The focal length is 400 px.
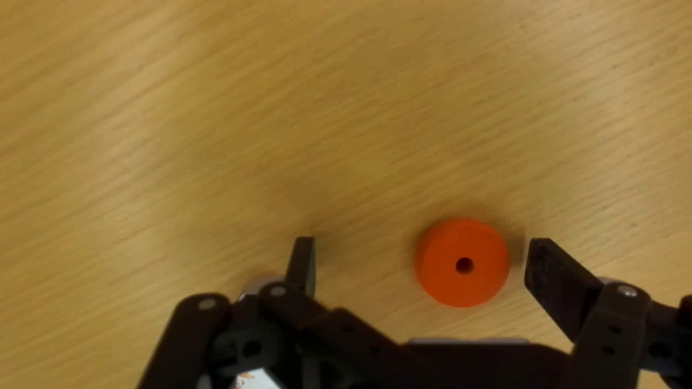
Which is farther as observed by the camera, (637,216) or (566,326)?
(637,216)

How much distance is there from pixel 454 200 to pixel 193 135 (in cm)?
10.5

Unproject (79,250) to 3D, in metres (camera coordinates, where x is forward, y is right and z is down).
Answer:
(0.162, -0.109, 0.022)

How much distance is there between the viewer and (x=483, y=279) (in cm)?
15.7

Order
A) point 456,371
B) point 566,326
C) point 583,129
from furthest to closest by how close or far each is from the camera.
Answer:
1. point 583,129
2. point 566,326
3. point 456,371

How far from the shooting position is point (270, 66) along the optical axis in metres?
0.146

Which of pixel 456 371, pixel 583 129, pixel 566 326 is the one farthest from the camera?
pixel 583 129

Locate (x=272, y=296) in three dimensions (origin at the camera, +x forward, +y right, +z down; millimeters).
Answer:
(112, -21, 28)

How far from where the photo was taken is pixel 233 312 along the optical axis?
0.111 metres

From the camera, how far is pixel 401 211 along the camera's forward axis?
0.523 ft

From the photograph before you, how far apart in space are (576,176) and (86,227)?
19.6 centimetres

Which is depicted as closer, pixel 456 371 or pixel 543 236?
pixel 456 371

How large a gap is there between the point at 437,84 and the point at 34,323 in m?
0.193

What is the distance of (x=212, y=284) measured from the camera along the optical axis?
6.53 inches

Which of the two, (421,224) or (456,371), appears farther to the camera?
(421,224)

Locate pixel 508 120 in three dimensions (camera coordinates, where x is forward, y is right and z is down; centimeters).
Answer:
(15.1, 6.2, -2.9)

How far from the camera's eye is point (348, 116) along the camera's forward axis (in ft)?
0.493

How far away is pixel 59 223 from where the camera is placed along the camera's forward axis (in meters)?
0.159

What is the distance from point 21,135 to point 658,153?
0.245m

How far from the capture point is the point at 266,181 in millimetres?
156

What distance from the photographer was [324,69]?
0.146 metres

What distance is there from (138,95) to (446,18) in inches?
4.59

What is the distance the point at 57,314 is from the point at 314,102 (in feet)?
0.462
